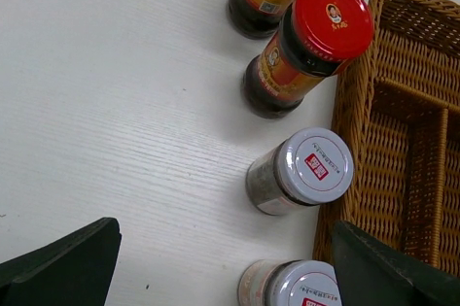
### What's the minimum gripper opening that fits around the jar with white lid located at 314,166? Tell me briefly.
Edge to edge, the jar with white lid located at 314,166 spans 5.5cm.

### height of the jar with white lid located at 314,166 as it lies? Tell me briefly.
The jar with white lid located at 314,166 rises 9.5cm from the tabletop.

